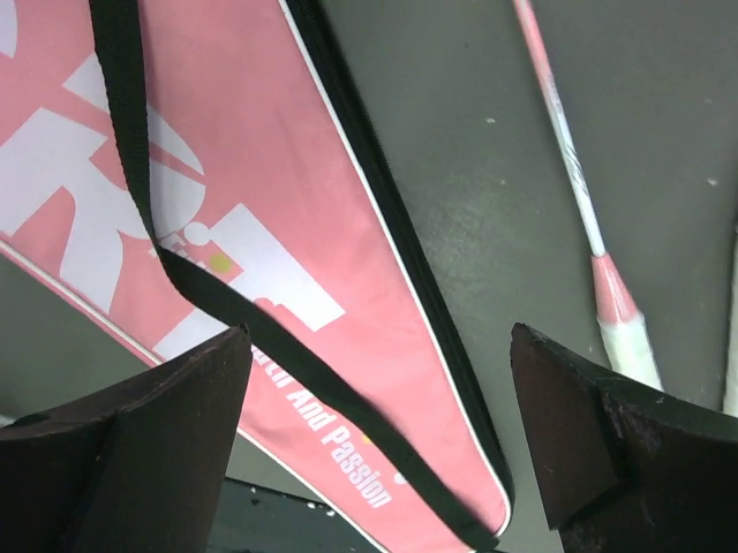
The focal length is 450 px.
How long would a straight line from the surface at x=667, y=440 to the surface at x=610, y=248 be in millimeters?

A string stretched from the surface at x=667, y=440 to the surface at x=610, y=248 would measure 234mm.

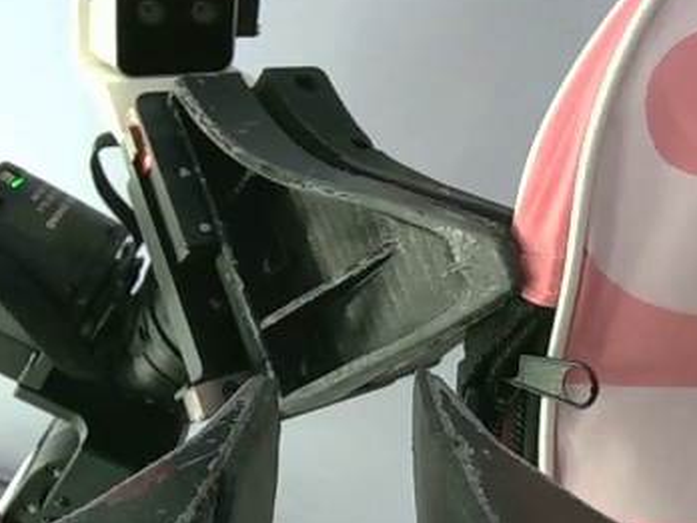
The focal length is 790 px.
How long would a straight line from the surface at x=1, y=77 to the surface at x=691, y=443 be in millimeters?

A string stretched from the surface at x=1, y=77 to the surface at x=691, y=443 would measure 529mm.

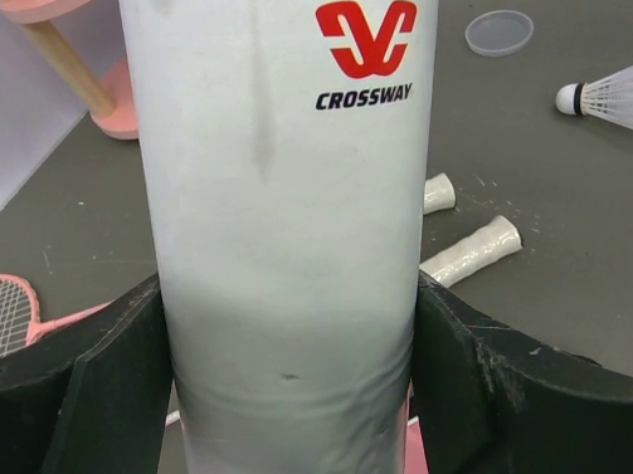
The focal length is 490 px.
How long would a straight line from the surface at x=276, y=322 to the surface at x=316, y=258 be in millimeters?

A string stretched from the surface at x=276, y=322 to the surface at x=316, y=258 would measure 16mm.

